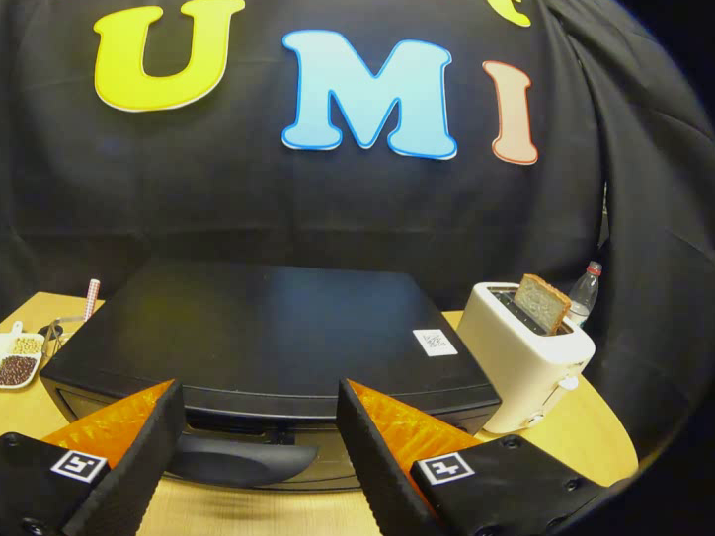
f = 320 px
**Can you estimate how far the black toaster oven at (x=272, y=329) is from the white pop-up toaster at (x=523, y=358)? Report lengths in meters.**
It comes to 0.277 meters.

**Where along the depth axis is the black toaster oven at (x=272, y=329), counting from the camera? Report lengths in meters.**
0.230 meters from the camera.

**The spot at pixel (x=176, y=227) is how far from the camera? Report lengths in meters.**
It's about 0.501 meters away.

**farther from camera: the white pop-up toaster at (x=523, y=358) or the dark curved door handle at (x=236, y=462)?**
The white pop-up toaster is more distant.

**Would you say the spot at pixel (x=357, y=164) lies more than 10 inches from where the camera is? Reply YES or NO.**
YES

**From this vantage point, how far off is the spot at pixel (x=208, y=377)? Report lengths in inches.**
Maybe 6.7 inches.

